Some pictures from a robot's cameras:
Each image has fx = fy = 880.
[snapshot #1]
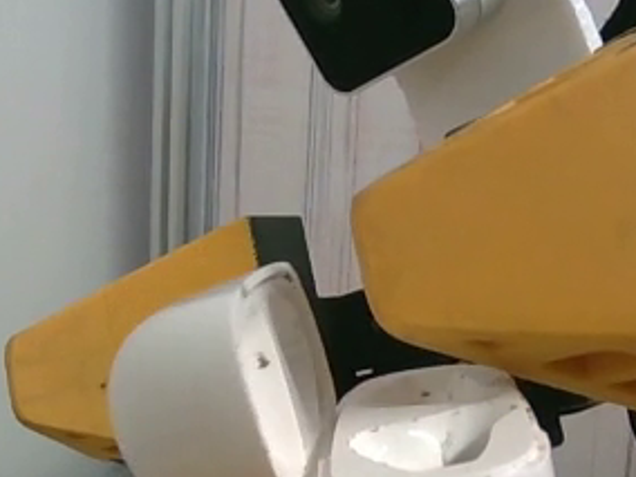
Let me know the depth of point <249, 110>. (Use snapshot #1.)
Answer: 836 mm.
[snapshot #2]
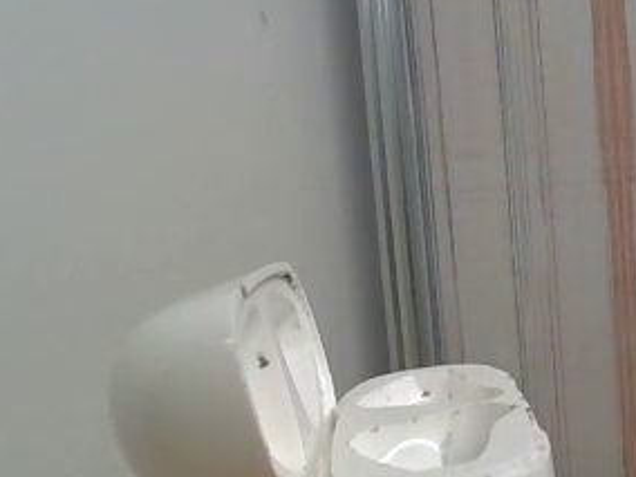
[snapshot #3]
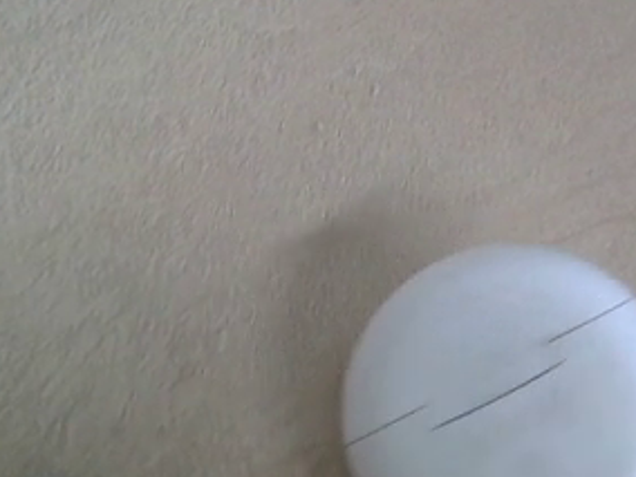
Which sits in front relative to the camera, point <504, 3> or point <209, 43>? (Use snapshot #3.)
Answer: I'd say point <209, 43>.
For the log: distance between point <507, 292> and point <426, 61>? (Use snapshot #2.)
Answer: Around 256 mm, point to point.
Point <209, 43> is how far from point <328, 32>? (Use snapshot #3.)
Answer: 23 mm
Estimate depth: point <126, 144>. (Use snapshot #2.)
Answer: About 785 mm.
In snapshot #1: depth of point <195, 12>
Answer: About 846 mm.
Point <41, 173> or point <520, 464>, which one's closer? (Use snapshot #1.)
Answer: Point <520, 464>.
